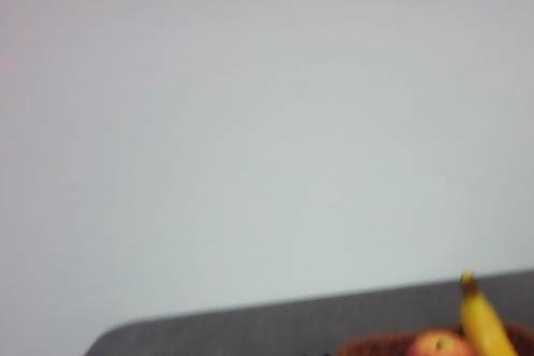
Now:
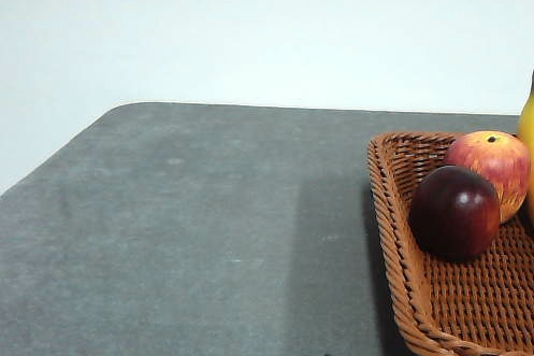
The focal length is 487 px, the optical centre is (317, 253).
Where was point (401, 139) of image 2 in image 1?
[365, 344]
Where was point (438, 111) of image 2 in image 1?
[397, 286]
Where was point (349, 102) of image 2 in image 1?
[317, 291]
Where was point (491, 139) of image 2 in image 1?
[439, 344]
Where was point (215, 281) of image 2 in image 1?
out of view
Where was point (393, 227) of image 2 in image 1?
out of view
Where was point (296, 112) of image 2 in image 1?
[270, 308]
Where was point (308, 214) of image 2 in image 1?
out of view
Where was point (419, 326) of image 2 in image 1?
out of view
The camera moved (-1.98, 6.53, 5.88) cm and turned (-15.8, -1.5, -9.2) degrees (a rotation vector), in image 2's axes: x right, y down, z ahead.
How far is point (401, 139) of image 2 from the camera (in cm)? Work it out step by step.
In image 1: (365, 344)
Lens distortion: small
Without the rotation = (365, 344) rotated by (15.8, 1.5, 9.2) degrees = (373, 217)
Shift in y = 217 - 139 = 78 px
Pixels from centre = 217 - 253 = -36 px
Depth = (focal length * move down - pixels from centre * move ahead) / shift = (487 * 6.53 - (-36) * 5.88) / 78 = (3180.11 - (-211.68)) / 78 = 3391.79 / 78 = 43.5 cm
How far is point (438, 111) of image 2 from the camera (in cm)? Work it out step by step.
In image 1: (397, 286)
Lens distortion: small
Without the rotation = (397, 286) rotated by (15.8, 1.5, 9.2) degrees = (416, 164)
Shift in y = 164 - 111 = 53 px
Pixels from centre = 164 - 253 = -89 px
Depth = (focal length * move down - pixels from centre * move ahead) / shift = (487 * 6.53 - (-89) * 5.88) / 53 = (3180.11 - (-523.32)) / 53 = 3703.43 / 53 = 69.9 cm
